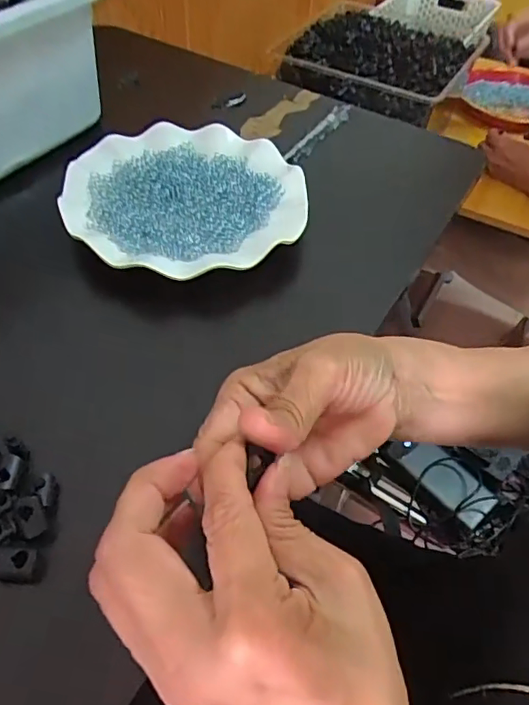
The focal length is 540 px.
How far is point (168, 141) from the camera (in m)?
0.421
